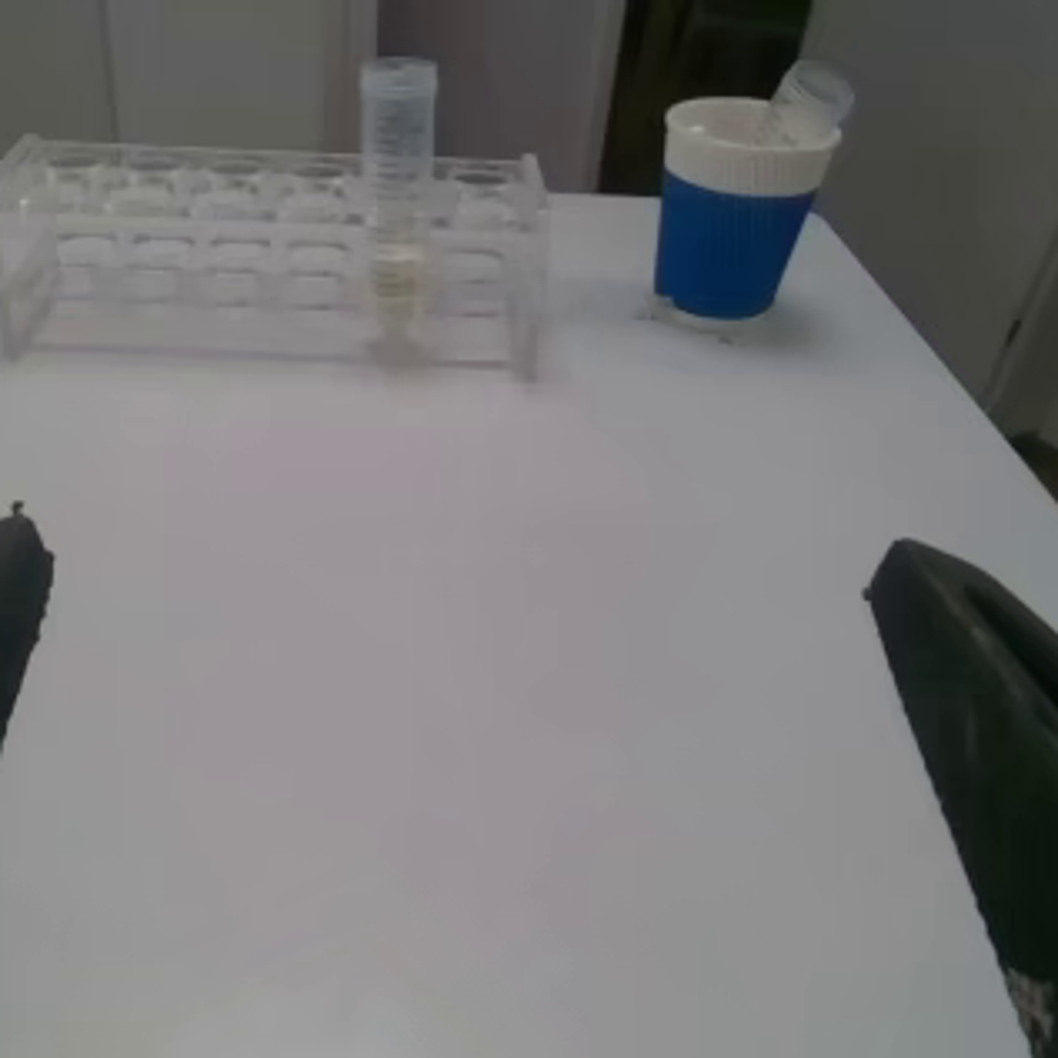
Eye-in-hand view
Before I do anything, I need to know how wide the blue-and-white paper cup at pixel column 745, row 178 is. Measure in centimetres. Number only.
6.6
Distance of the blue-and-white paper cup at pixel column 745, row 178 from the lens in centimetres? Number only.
47.2
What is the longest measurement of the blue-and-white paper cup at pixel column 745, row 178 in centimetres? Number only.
10.2
